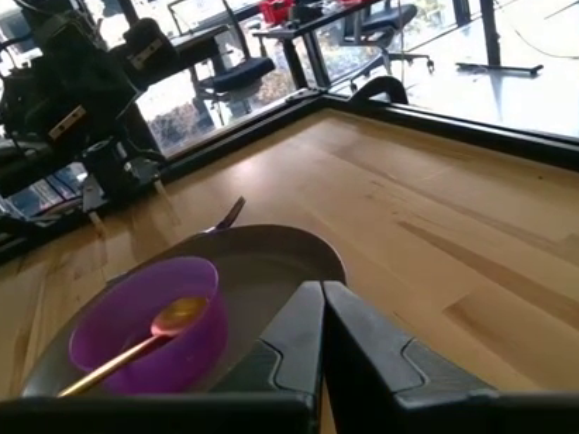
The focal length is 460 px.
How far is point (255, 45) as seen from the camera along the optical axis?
3.068 metres

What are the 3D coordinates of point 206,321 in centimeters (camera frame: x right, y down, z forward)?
(-5.8, 7.3, 31.7)

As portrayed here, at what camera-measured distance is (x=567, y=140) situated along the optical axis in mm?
405

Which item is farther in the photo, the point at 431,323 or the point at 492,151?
the point at 492,151

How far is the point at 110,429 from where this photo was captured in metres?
0.035

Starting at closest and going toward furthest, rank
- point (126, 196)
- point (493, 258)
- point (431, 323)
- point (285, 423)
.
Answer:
point (285, 423) < point (431, 323) < point (493, 258) < point (126, 196)

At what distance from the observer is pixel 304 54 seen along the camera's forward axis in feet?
10.427

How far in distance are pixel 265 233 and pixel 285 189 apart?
0.409 feet

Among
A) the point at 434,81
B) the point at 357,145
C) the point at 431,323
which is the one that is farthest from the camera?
the point at 434,81

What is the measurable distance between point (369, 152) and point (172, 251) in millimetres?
268

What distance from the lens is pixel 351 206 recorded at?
46.8 centimetres

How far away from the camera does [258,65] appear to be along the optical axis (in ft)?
9.413

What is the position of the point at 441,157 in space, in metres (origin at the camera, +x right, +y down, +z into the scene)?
(0.163, -0.064, 0.494)

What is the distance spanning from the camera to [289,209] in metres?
0.506

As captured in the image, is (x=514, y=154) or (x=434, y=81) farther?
(x=434, y=81)

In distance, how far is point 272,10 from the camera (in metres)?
2.602

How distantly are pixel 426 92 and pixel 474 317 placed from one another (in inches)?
117.05

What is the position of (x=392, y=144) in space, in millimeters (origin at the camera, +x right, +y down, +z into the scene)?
(126, -89, 566)

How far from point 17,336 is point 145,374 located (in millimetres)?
244

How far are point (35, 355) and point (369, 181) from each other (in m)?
0.374

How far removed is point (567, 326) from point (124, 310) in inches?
12.58

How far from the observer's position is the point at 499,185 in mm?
414

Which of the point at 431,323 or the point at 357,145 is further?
the point at 357,145
